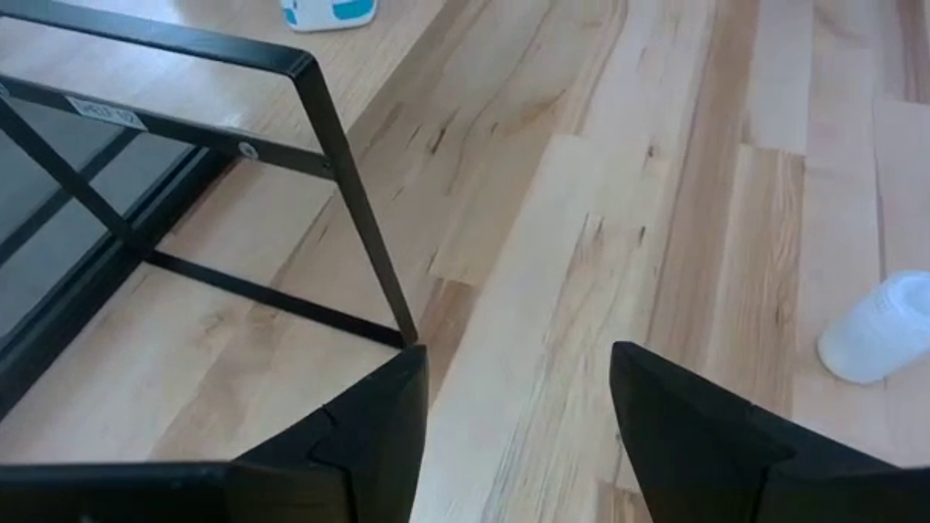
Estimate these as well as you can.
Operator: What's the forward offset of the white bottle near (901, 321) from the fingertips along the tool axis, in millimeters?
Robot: 101 mm in the pointing direction.
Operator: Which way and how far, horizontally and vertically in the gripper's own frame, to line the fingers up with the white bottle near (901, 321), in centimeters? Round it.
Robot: Go 18 cm to the right and 4 cm down.
